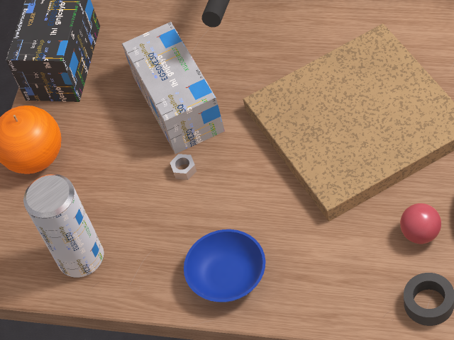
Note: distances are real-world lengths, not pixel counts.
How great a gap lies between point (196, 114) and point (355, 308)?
286 mm

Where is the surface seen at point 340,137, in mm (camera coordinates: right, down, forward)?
(126, -37, 1274)

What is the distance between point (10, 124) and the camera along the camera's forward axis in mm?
1292

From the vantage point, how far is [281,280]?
47.63 inches

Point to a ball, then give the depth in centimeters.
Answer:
[421, 223], 117.7 centimeters

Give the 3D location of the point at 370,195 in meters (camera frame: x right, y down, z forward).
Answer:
(0.157, 0.028, 1.245)

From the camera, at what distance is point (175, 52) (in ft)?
4.337

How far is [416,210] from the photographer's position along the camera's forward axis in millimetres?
1184

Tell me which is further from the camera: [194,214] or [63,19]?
[63,19]

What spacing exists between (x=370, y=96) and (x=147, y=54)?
0.860 feet

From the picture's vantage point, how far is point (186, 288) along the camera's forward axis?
1.222m

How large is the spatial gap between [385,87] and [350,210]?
6.20 inches

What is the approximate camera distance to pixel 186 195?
50.75 inches

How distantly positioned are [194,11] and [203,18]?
196mm

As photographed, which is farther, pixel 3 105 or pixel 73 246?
pixel 3 105

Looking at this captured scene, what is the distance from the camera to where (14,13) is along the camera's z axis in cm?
278.8

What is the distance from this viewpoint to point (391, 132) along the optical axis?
49.87 inches

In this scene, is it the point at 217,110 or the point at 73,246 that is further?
the point at 217,110
